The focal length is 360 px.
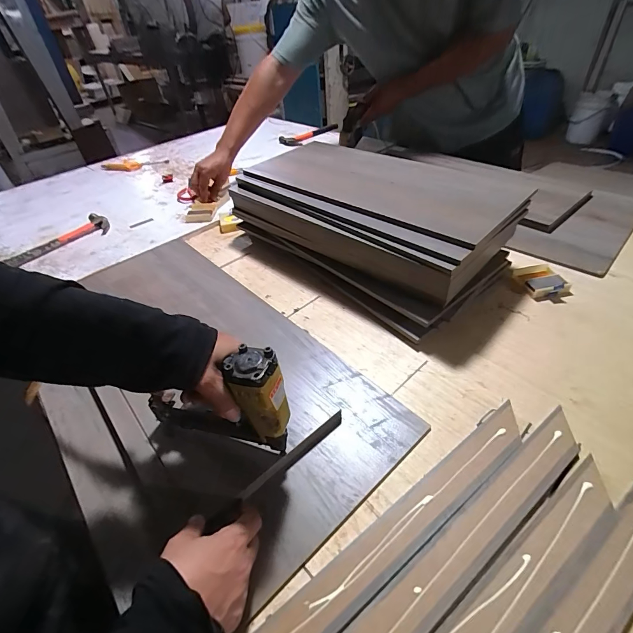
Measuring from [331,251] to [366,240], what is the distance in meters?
0.091

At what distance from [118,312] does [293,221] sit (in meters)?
0.420

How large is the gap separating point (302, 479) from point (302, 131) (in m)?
1.274

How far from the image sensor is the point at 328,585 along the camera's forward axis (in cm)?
34.0

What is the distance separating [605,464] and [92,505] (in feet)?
1.934

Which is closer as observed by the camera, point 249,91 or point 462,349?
point 462,349

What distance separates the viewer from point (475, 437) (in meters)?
0.438

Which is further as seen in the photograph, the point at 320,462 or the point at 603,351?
the point at 603,351

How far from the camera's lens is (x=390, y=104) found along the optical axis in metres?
1.014

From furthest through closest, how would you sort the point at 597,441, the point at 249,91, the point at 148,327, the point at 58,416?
the point at 249,91
the point at 58,416
the point at 597,441
the point at 148,327

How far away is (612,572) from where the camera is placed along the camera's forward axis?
32.7 cm

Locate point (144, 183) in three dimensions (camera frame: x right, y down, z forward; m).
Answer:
(-0.546, -0.421, 1.136)

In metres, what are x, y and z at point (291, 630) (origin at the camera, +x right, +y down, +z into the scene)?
(-0.022, 0.278, 0.318)

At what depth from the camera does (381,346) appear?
57.1cm

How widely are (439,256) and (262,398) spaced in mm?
329

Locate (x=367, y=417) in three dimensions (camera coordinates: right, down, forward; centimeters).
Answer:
(6.7, 13.3, 47.4)

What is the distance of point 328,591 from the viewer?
0.336 m

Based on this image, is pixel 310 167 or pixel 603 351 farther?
pixel 310 167

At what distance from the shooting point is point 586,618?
306 mm

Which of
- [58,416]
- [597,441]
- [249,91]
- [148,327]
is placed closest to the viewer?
[148,327]

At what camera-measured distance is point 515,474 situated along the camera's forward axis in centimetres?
39.9

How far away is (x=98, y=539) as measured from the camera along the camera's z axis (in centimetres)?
39.1

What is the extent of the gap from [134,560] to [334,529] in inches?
8.25
